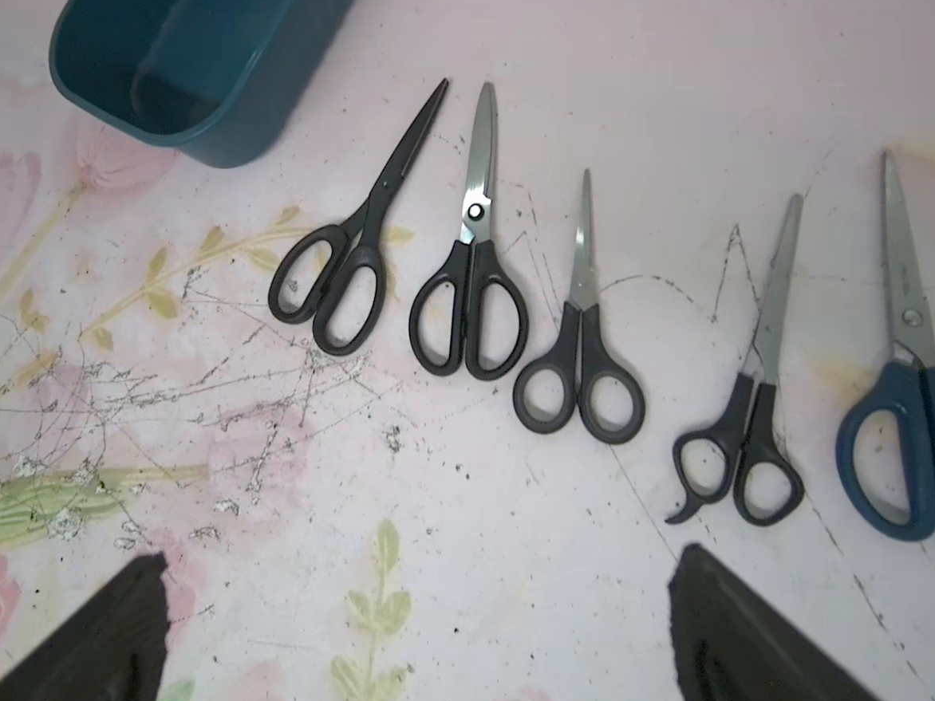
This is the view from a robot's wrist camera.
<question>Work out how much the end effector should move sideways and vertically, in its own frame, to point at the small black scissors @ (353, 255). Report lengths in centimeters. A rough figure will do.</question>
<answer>left by 4 centimeters; down by 5 centimeters</answer>
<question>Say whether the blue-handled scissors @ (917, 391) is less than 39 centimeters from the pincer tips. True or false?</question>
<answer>true</answer>
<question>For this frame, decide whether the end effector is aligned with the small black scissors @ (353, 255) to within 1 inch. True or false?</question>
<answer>false</answer>
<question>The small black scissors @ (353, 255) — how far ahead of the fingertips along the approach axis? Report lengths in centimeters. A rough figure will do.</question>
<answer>24 centimeters</answer>
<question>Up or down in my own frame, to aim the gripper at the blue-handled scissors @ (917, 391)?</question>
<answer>down</answer>
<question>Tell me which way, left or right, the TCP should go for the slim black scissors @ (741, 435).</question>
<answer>right</answer>
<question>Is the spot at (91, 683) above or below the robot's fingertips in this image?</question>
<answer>below</answer>
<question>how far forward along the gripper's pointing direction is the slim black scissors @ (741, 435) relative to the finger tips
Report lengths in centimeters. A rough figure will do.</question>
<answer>13 centimeters</answer>
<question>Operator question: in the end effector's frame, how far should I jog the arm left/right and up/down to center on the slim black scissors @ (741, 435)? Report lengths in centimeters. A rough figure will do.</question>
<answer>right by 15 centimeters; down by 9 centimeters</answer>
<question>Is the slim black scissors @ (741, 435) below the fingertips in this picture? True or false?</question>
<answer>false</answer>
